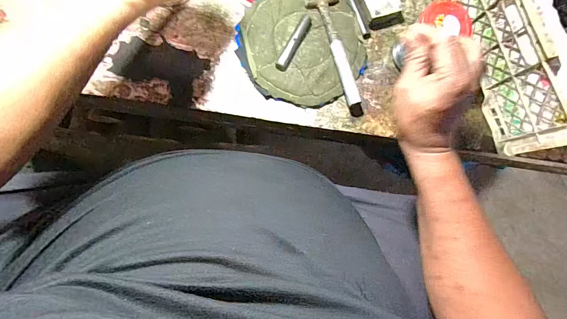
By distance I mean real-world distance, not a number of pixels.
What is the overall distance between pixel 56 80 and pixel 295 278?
0.790 ft

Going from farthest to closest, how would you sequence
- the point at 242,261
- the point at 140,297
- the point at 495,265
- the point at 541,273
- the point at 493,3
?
the point at 541,273, the point at 493,3, the point at 495,265, the point at 242,261, the point at 140,297

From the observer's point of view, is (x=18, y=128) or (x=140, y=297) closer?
(x=140, y=297)

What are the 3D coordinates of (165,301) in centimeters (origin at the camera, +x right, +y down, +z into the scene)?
(-7.6, 9.1, 21.5)

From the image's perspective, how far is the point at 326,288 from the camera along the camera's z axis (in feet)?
0.831

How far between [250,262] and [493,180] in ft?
3.456

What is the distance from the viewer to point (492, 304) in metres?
0.300

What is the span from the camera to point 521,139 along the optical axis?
435 mm

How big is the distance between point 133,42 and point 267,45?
0.174m

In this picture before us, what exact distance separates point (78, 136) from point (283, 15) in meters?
0.668

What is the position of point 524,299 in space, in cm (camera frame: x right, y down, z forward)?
(22.6, 13.1, 29.7)

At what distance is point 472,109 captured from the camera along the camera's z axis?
1.568ft

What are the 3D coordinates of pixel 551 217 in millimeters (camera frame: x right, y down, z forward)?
(885, 192, 1043)

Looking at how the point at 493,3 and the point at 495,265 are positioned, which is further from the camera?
the point at 493,3

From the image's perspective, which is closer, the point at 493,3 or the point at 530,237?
the point at 493,3

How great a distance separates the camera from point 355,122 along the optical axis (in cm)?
45.7

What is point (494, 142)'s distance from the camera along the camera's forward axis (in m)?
0.474

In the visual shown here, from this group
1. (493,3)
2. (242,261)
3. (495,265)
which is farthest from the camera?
(493,3)

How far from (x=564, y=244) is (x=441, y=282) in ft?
3.456

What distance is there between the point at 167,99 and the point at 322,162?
621 millimetres

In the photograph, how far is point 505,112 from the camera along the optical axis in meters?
0.449

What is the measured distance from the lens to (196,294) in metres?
0.223

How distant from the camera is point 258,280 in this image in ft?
0.789
